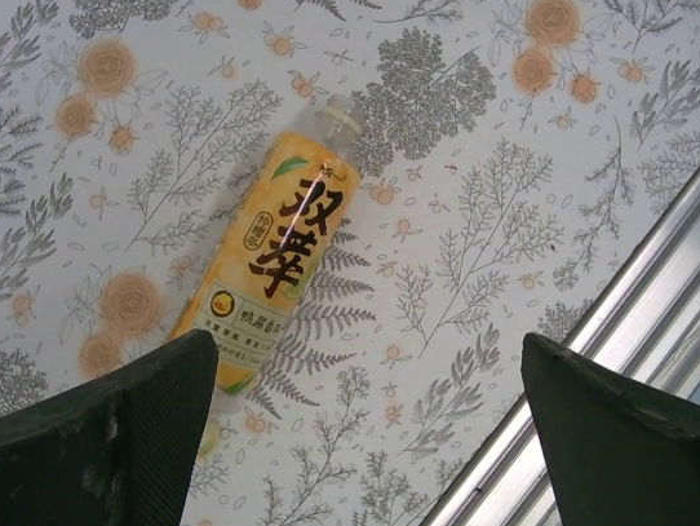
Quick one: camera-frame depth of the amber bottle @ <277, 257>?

29.9 cm

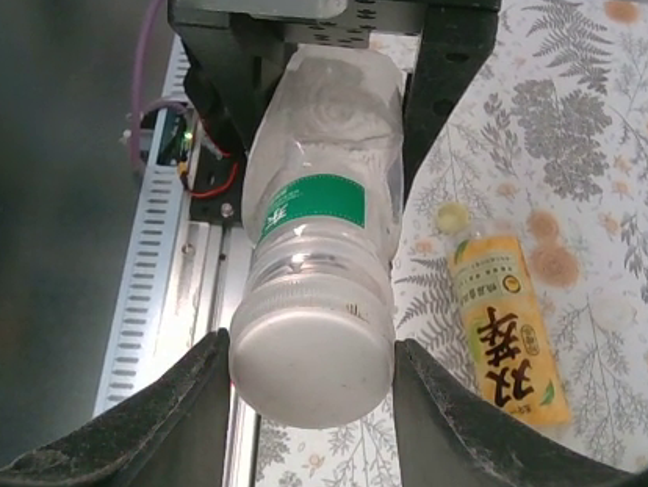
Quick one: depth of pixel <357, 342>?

13.5 cm

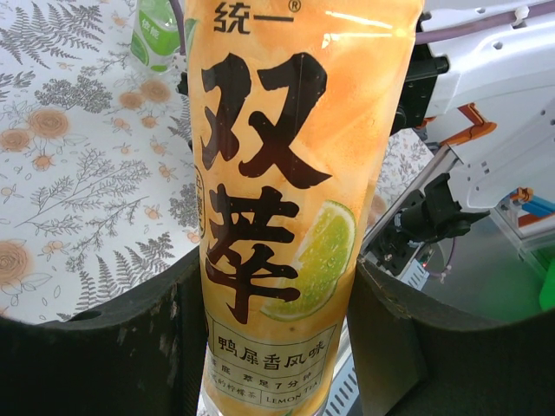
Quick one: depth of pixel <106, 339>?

5.8 cm

